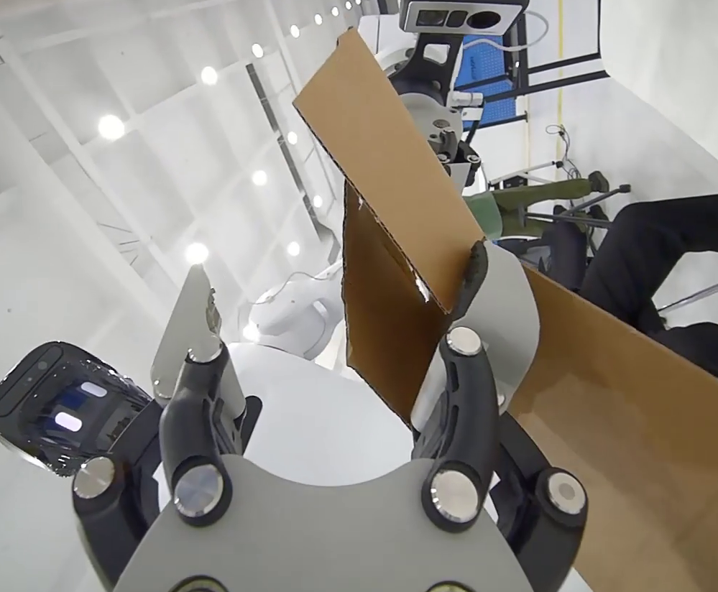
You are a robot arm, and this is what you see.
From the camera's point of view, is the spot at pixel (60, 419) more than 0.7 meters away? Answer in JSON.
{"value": false}
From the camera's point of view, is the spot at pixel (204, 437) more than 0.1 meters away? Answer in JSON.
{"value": false}
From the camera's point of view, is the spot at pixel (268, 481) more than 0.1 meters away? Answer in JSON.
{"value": false}
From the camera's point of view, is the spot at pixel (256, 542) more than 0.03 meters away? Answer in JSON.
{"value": true}
